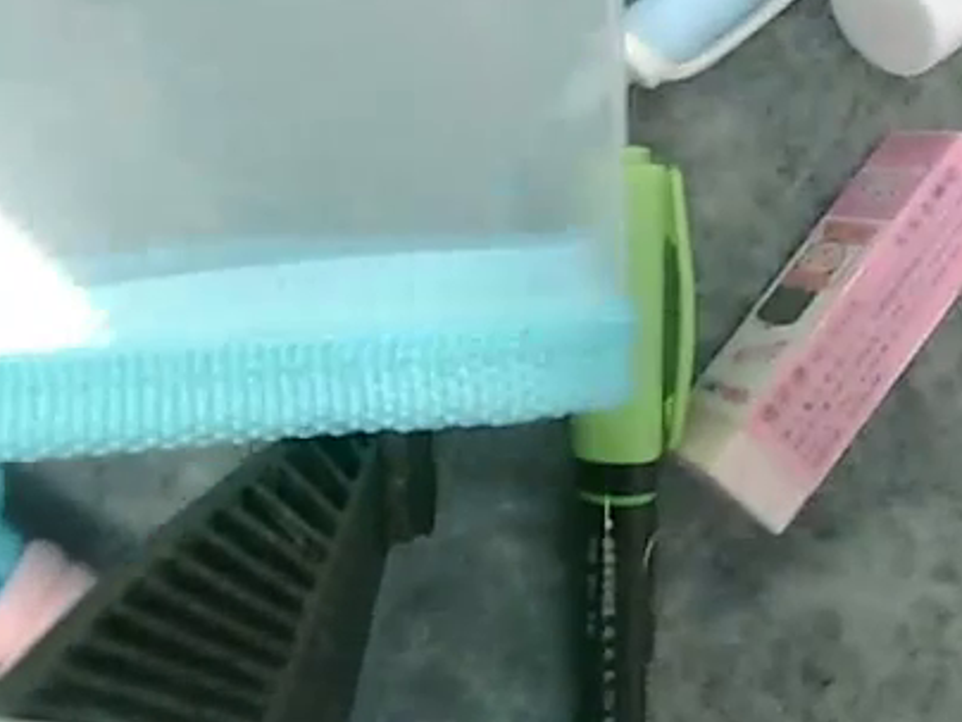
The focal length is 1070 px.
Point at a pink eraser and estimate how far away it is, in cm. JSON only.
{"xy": [784, 399], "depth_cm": 13.6}
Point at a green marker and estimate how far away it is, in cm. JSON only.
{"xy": [620, 446], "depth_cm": 13.4}
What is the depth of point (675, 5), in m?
0.138
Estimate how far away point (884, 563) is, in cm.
15.8
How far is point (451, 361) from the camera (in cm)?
10.3
